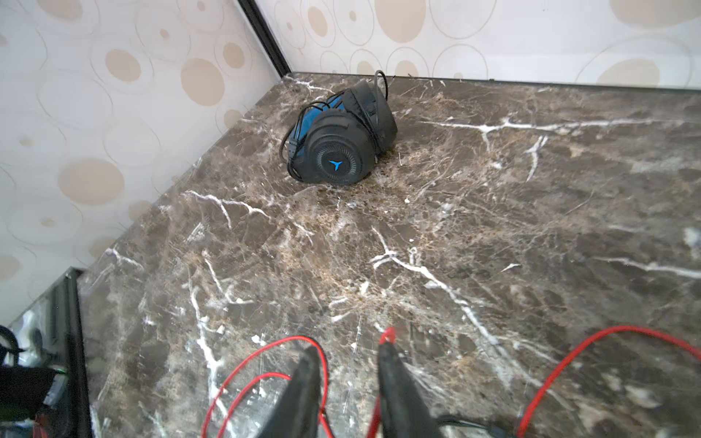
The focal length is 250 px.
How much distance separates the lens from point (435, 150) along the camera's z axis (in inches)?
14.10

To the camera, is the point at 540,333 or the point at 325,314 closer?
the point at 540,333

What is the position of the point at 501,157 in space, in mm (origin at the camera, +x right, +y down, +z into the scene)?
(192, -70, 312)

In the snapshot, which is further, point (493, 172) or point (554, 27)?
point (554, 27)

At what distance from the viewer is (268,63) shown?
752mm

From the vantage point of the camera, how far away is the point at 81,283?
524 millimetres

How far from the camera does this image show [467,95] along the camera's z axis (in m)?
0.394

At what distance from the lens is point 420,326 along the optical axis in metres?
0.243

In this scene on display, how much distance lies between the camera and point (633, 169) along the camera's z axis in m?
0.248

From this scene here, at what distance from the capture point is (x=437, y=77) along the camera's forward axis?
18.48 inches

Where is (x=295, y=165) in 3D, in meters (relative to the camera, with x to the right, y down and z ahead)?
(-0.085, -0.072, 0.380)

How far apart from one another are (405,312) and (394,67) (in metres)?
0.483

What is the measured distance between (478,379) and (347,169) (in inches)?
10.12

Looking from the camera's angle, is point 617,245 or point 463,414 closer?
point 463,414

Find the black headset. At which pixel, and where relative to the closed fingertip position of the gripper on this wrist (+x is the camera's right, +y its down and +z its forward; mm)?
[337, 159], offset (-16, -121, 238)

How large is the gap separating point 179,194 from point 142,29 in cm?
34.1

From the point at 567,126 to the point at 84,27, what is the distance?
2.757 ft

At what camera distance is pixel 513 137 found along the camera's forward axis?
32.1 centimetres
